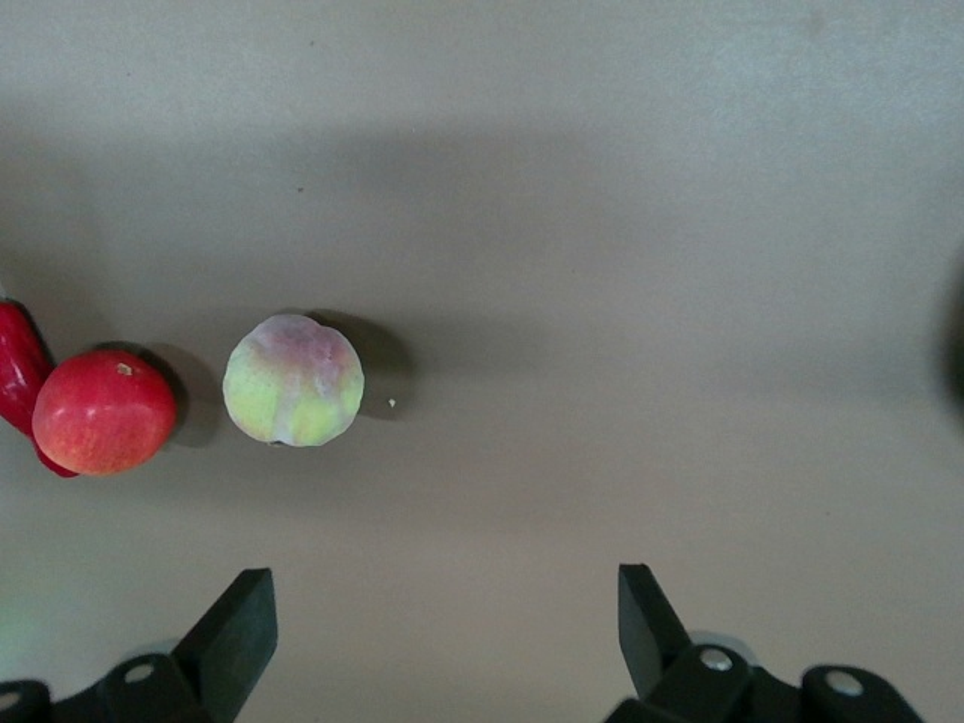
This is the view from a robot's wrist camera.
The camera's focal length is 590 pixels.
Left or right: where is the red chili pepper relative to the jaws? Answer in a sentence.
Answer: Relative to my fingers, the red chili pepper is on my left.
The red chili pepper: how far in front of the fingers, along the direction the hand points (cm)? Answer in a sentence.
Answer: The axial distance from the jaws to the red chili pepper is 23.1 cm.
